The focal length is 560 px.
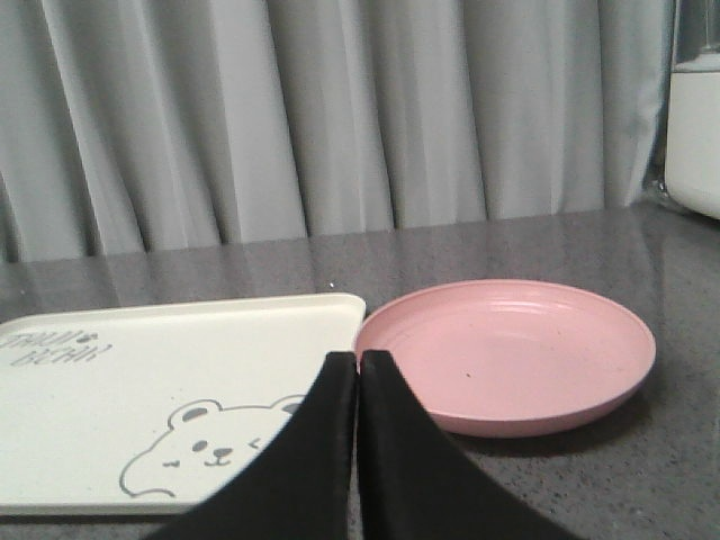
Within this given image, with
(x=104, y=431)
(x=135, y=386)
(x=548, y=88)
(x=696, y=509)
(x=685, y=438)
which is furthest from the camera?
(x=548, y=88)

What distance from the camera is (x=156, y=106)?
76.0cm

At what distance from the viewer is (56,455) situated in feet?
1.181

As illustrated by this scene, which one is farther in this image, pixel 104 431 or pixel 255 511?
pixel 104 431

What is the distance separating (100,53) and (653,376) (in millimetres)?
767

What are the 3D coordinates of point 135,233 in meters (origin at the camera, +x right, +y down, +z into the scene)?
(-0.334, -0.030, 0.845)

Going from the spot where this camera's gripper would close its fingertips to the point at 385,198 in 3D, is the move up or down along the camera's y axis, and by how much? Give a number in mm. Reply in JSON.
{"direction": "up", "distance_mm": 107}

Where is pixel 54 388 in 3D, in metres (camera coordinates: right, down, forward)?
(-0.240, 0.108, 0.447)

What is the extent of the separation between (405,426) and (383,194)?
70.5 centimetres

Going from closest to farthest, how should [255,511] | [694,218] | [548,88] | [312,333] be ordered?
[255,511] → [312,333] → [694,218] → [548,88]

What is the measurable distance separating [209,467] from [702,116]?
0.586 metres

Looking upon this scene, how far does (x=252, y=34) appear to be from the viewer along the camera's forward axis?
722mm

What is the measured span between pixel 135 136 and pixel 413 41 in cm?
41.6

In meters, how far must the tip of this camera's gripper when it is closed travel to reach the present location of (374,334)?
0.311

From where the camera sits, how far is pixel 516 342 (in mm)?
418

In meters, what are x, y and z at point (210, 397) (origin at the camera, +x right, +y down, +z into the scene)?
(-0.105, 0.104, 0.402)

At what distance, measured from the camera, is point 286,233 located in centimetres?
81.2

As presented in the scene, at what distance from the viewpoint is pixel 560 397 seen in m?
0.344

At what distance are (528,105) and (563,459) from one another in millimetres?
551

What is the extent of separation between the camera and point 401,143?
77.5cm

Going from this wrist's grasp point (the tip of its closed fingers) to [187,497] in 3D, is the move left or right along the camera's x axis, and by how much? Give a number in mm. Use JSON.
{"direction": "left", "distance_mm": 92}

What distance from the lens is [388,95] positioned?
0.753m

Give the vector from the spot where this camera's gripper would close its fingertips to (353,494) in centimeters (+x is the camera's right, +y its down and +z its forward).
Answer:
(-0.2, 9.2, 16.2)

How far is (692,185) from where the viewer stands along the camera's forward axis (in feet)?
2.047

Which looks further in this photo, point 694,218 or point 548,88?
point 548,88

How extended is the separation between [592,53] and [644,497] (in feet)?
1.934

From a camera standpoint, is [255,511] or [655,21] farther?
[655,21]
